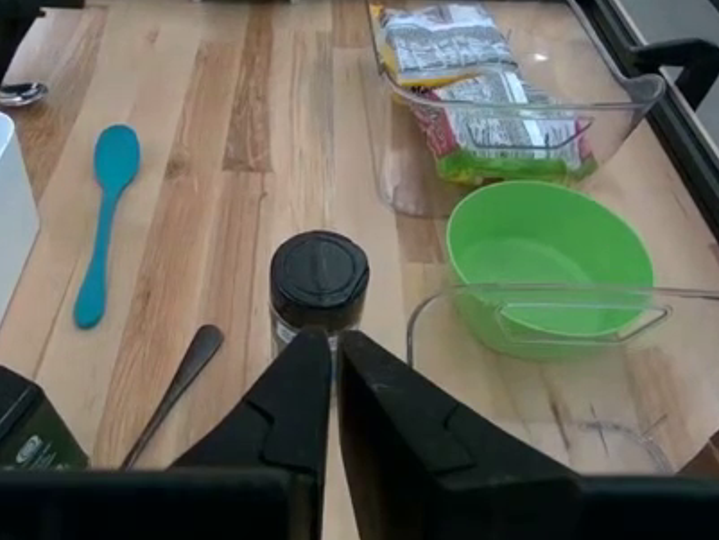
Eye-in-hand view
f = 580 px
If I'm looking through this camera, how far away is the point at (320,408)? Roughly is fine.
Answer:
The depth is 72mm.
Give the depth of the green bowl @ (549,261) relative to the camera. Roughly is fine.
Answer:
Approximately 413mm.
The point at (402,85) vs the point at (597,61), which is nearer the lens?
Answer:
Looks like the point at (402,85).
Depth estimate for the point at (447,24), please. Roughly is fine.
Answer:
Looks like 546mm.
Distance, the point at (108,429) to the green bowl @ (549,261)? Roughly is fine.
Answer:
301mm
